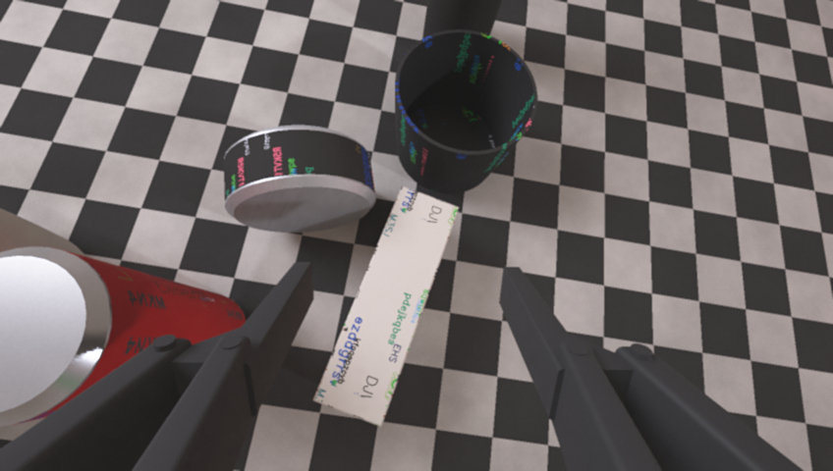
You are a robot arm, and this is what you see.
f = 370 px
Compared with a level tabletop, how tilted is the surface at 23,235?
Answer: roughly 87°
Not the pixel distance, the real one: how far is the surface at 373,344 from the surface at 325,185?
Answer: roughly 9 centimeters
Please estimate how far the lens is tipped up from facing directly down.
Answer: roughly 16°
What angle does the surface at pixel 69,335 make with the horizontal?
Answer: roughly 0°
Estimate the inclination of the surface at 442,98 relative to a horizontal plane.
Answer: roughly 85°
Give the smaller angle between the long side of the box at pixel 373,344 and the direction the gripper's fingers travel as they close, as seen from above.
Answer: roughly 71°
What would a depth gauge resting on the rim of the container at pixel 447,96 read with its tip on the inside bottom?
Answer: roughly 7 centimeters
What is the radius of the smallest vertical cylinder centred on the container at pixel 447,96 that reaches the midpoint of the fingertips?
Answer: roughly 13 centimeters
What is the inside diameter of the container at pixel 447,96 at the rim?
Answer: roughly 8 centimeters
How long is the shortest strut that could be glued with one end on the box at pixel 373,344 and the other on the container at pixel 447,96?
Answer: roughly 2 centimeters
